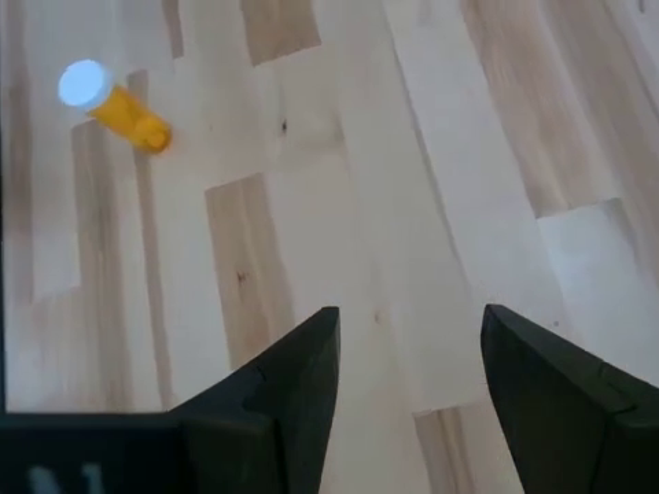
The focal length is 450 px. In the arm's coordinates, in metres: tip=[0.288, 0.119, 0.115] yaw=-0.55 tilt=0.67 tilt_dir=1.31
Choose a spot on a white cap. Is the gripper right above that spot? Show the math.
White cap: pixel (85, 83)
Going straight down, the gripper lands at: (447, 351)
Offset right in the picture: about -0.169 m
Offset up in the picture: about 0.131 m
Picture right, in the arm's axes = (cos(yaw), sin(yaw)) = (cos(-0.55), sin(-0.55)) = (0.853, -0.523)
Picture up, in the arm's axes = (-sin(yaw), cos(yaw)) = (0.523, 0.853)
Move = offset right * picture right + offset up * picture up = -0.169 * (0.853, -0.523) + 0.131 * (0.523, 0.853) = (-0.076, 0.200) m
Target = tip + move = (0.288, 0.119) + (-0.076, 0.200) = (0.212, 0.319) m
Length of the move = sqrt((-0.076)^2 + 0.200^2) = 0.214 m
Lined up (within 0.02 m)? 0.214 >= 0.02, so no
